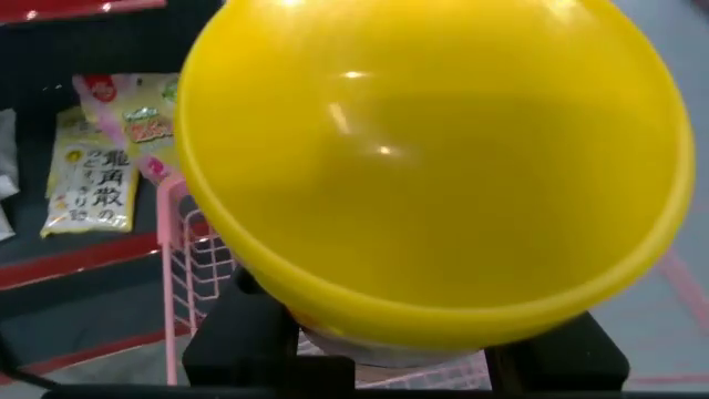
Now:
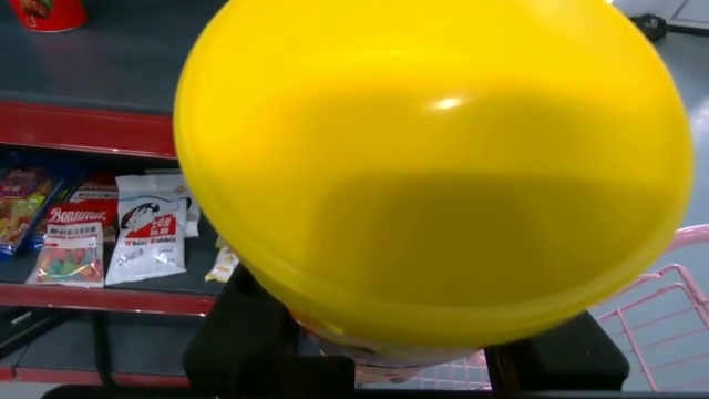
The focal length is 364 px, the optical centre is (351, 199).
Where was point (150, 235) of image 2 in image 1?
out of view
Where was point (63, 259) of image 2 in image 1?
out of view
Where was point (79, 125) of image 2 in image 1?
out of view
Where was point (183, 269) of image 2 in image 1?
[8, 234]
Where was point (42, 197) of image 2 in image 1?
out of view
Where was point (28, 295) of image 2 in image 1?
out of view
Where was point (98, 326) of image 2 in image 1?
out of view
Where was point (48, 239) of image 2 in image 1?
out of view
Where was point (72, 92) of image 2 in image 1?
out of view
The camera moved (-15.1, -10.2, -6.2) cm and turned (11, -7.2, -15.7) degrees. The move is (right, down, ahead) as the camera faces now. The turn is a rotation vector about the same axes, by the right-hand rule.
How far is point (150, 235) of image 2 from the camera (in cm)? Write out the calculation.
Same point in image 1: out of view, so can't triangulate
Estimated depth ~ 68.3 cm
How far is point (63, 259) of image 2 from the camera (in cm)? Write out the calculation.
Same point in image 1: out of view, so can't triangulate
Estimated depth ~ 65.9 cm
